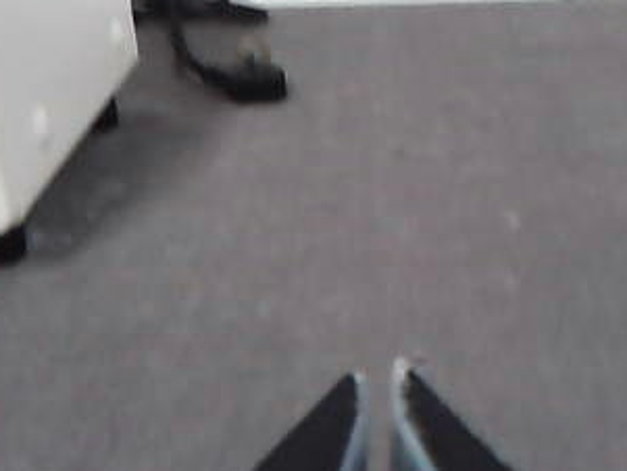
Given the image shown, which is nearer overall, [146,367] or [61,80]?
[146,367]

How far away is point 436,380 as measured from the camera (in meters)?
0.347

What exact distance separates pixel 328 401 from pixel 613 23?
2.123ft

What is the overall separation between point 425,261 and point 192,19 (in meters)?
0.382

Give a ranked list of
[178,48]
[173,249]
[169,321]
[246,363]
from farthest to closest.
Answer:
[178,48]
[173,249]
[169,321]
[246,363]

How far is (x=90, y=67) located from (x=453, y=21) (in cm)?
32.5

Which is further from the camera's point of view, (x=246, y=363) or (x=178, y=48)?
(x=178, y=48)

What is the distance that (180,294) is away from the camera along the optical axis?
40.3 centimetres

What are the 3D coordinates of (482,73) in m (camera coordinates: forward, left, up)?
(0.613, -0.112, 0.107)

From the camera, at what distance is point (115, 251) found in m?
0.437

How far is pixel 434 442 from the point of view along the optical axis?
10.6cm

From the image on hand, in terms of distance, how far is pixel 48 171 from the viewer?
0.430 m

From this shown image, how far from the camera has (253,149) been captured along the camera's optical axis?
1.729 ft

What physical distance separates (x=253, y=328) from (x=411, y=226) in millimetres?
104

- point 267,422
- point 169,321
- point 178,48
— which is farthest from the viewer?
point 178,48

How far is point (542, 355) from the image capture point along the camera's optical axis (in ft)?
1.167

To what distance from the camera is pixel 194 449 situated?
0.323 meters

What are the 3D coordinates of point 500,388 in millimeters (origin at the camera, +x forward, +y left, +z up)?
(340, -68, -56)

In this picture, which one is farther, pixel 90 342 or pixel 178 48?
pixel 178 48

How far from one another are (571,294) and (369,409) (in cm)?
11.0

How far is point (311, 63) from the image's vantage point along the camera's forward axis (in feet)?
2.102

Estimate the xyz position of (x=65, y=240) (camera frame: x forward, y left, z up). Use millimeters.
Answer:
(446, 114, -2)

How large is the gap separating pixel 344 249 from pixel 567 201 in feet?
0.388
